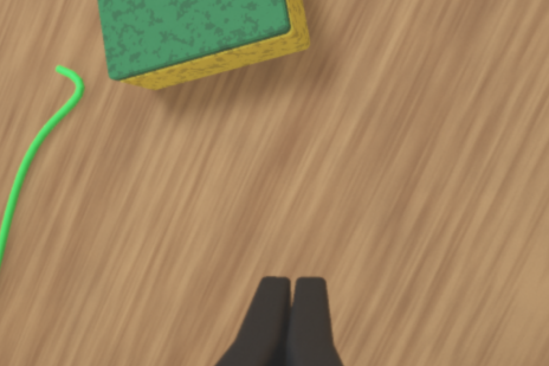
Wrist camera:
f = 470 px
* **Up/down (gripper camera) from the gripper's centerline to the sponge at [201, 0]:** up
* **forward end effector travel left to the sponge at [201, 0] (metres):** 0.13
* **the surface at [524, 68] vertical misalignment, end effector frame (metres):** 0.06 up
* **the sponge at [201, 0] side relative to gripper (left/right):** left
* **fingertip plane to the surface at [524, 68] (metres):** 0.12
